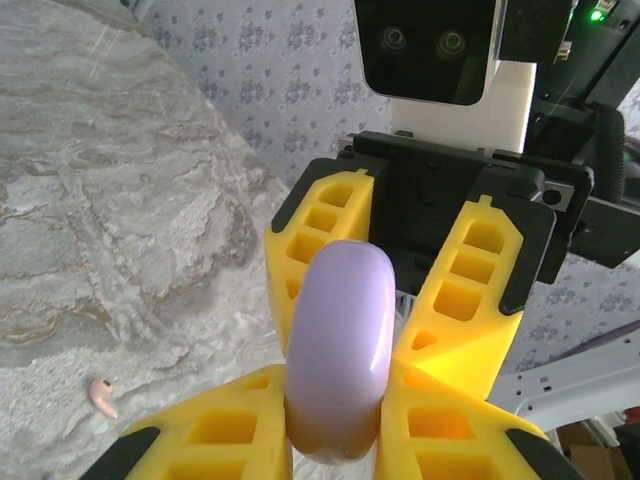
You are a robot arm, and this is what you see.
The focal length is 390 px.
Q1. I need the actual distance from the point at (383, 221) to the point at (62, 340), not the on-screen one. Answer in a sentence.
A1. The distance separating the point at (383, 221) and the point at (62, 340) is roughly 27.8 cm.

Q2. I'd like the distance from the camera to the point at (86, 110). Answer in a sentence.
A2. The point at (86, 110) lies at roughly 43.9 cm from the camera.

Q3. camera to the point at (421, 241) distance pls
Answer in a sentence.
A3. The point at (421, 241) appears at a camera distance of 16.6 cm.

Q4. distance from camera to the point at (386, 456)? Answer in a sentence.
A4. The estimated depth of the point at (386, 456) from the camera is 5.6 cm.

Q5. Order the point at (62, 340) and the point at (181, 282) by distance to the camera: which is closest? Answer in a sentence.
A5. Between the point at (62, 340) and the point at (181, 282), the one more in the foreground is the point at (62, 340).

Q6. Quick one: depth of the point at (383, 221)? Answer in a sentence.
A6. The z-distance from the camera to the point at (383, 221) is 16.4 cm.

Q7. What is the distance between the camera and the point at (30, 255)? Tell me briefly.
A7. The point at (30, 255) is at a depth of 31.6 cm.

